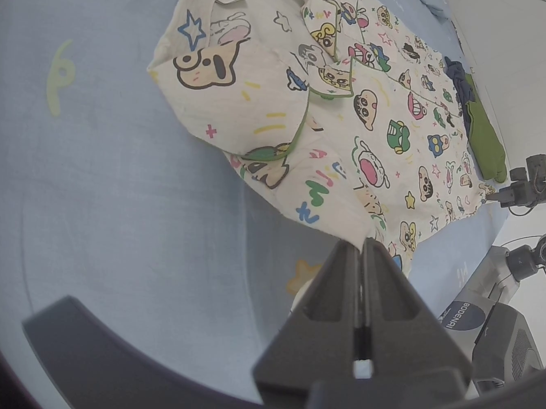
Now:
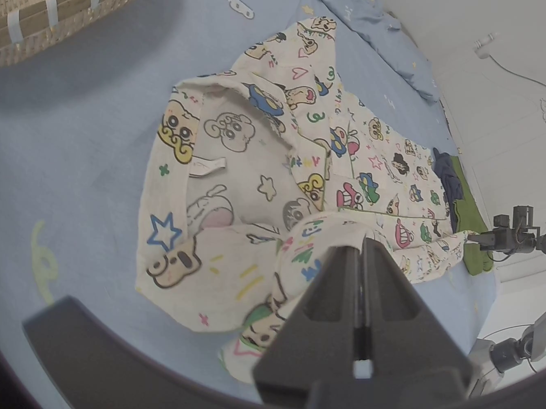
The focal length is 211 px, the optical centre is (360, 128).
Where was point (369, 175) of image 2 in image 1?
[380, 48]
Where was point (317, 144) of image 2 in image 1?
[327, 2]
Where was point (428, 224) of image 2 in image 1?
[441, 112]
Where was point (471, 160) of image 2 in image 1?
[484, 80]
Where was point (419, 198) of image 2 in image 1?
[431, 88]
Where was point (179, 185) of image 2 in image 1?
[207, 3]
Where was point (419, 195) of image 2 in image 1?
[431, 86]
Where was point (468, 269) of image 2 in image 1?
[481, 169]
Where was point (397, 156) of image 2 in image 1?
[407, 46]
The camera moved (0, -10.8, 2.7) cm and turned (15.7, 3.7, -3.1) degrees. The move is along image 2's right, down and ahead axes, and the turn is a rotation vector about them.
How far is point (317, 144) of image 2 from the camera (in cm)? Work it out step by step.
Match in image 1: (327, 2)
Lens distortion: too large to triangulate
Depth ~ 24.1 cm
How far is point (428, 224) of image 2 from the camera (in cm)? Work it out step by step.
Match in image 1: (441, 112)
Lens distortion: too large to triangulate
Depth ~ 41.3 cm
